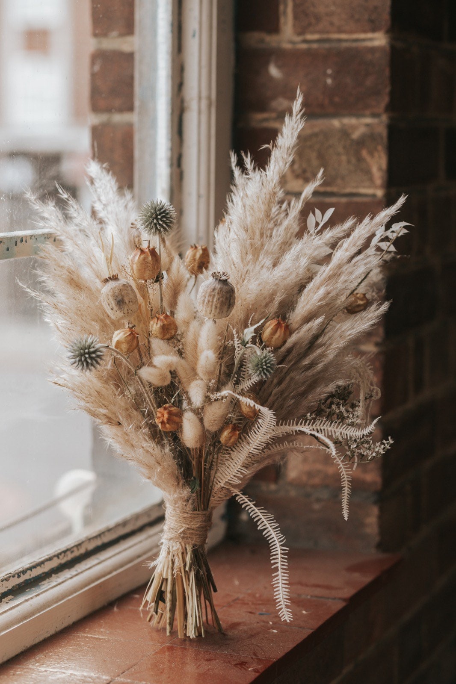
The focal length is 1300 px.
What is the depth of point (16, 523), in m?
1.268
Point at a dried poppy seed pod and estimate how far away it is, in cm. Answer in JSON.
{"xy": [216, 296], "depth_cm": 111.5}
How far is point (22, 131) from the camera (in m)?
1.229
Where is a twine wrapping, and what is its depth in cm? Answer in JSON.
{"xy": [187, 526], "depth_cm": 121.1}
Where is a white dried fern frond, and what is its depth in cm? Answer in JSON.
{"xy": [275, 553], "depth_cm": 131.5}
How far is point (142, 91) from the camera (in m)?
1.411
